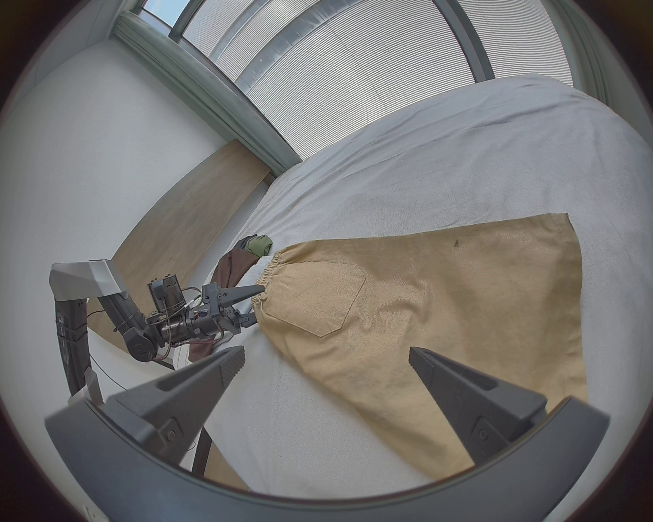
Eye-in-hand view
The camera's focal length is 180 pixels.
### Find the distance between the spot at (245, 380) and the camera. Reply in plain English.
Relative to the camera, the spot at (245, 380) sits at a depth of 28.1 centimeters.

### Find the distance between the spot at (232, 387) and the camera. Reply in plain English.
Relative to the camera, the spot at (232, 387) sits at a depth of 28.8 centimeters.

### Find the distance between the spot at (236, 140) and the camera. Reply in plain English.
Relative to the camera, the spot at (236, 140) sits at a depth of 110.8 centimeters.

